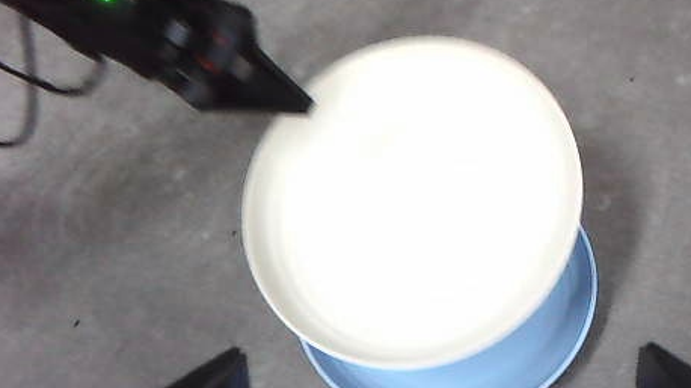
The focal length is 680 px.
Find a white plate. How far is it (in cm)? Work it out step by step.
Position in the image: (411, 210)
Edges: (290, 328), (537, 80)
Size in the image = √((537 − 290)² + (328 − 80)²) = 350 px
Physical size ≈ 19.3 cm
Distance = focal length × physical size / size in the image = 680 × 19.3 / 350 = 37.5 cm
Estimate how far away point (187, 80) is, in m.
0.345
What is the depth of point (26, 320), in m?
0.482
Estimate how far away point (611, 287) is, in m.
0.455
